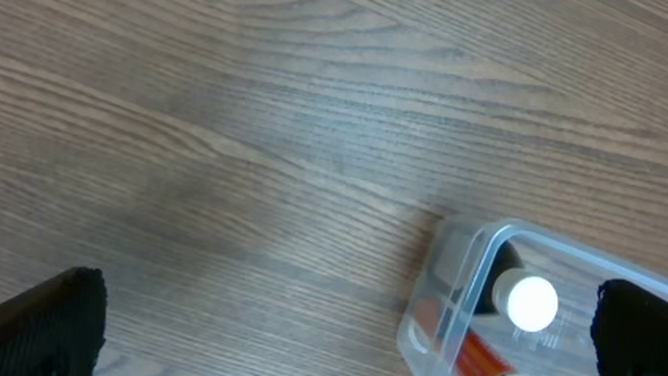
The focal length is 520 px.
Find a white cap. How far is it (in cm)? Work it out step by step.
Location: (526, 299)
Endpoints: (495, 285), (554, 314)
Size in the image = √((554 - 495)² + (314 - 285)²) = 66 px
Actual size ≈ 3.5 cm
Distance = focal length · actual size / size in the image = 520 · 3.5 / 66 = 27.6 cm
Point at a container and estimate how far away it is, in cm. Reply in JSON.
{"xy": [474, 251], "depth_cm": 32.4}
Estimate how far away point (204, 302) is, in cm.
35.2
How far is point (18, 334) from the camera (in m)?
0.071
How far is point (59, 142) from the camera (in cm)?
33.6
